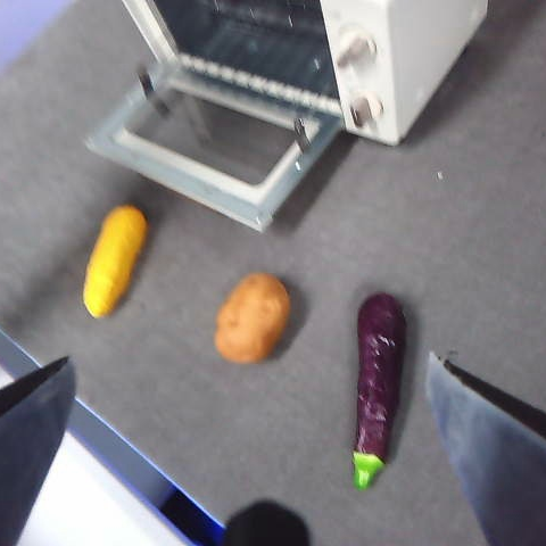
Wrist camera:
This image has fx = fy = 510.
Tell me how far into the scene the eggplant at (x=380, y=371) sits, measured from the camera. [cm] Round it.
Looks like 44 cm.
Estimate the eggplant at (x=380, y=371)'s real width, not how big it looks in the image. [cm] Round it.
About 4 cm across.
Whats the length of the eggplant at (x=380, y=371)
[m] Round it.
I'd say 0.16 m.
